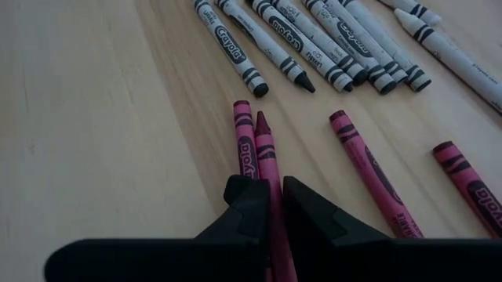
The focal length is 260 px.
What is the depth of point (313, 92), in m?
0.133
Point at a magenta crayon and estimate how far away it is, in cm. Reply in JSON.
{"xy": [483, 203], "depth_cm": 10.7}
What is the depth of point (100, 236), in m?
0.108
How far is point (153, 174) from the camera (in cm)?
11.8
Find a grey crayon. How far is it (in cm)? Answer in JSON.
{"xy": [259, 36], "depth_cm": 14.0}
